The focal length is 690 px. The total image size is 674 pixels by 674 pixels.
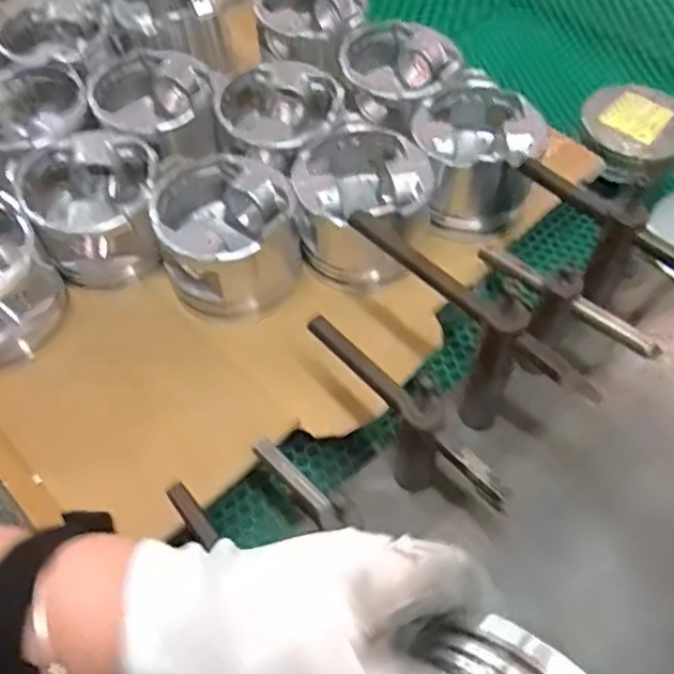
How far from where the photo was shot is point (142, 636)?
0.745ft

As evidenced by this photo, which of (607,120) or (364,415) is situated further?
(607,120)

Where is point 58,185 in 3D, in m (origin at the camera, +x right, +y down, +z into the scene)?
(-0.213, -0.116, 0.524)

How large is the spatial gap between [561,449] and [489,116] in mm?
301

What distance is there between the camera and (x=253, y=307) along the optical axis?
1.663 feet

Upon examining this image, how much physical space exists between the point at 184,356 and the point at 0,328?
4.97 inches

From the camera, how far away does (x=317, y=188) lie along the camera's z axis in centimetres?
49.6

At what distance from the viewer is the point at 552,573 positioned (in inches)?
14.62

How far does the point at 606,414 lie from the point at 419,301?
15.5 cm

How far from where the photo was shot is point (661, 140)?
63.5 cm

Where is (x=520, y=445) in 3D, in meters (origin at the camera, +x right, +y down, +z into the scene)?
(0.116, 0.068, 0.432)

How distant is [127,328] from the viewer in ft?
1.74

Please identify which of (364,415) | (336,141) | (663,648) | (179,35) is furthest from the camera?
(179,35)

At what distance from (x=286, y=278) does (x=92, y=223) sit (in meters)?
0.14

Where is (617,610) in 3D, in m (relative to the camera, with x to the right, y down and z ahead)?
(0.149, 0.145, 0.363)

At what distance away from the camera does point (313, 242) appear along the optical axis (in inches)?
20.43

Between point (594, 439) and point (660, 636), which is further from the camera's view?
point (594, 439)

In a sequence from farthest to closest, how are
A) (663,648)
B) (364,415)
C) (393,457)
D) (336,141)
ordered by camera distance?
(336,141) > (364,415) > (393,457) > (663,648)

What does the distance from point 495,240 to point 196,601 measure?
416 mm

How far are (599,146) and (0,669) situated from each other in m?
0.61

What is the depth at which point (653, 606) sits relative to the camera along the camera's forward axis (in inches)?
14.39

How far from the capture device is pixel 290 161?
528mm

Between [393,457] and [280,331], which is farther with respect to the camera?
[280,331]
